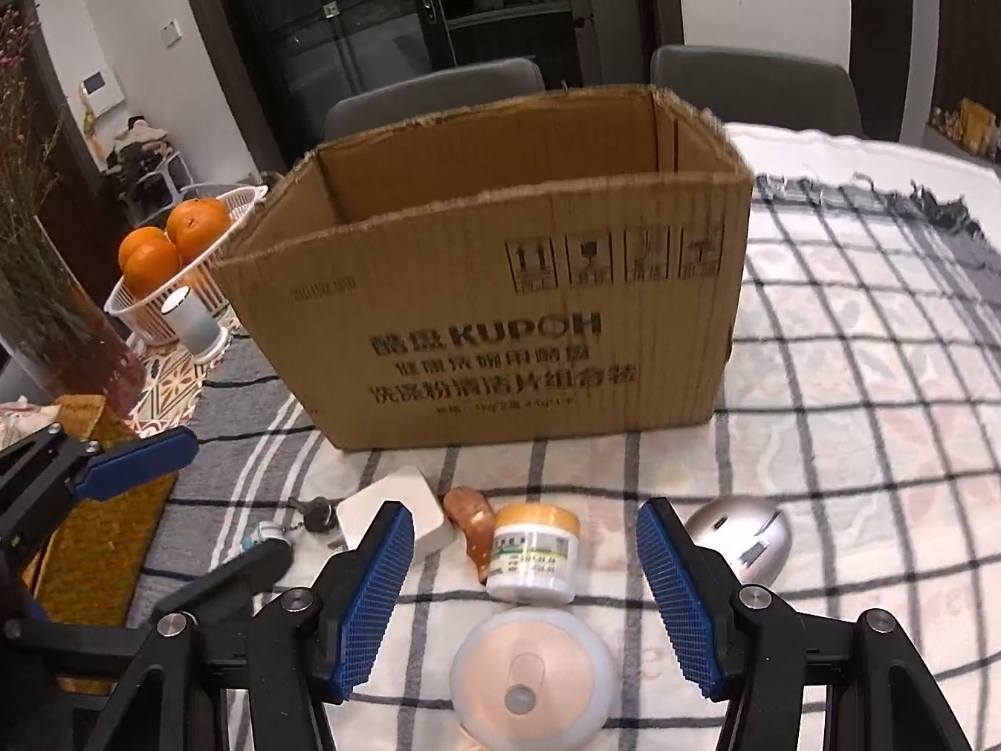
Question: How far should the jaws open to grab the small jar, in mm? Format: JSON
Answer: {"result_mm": 37}

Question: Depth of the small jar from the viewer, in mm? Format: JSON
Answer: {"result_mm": 184}

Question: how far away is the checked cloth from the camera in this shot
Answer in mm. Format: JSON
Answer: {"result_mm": 196}

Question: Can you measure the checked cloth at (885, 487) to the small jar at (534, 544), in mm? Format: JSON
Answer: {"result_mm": 201}

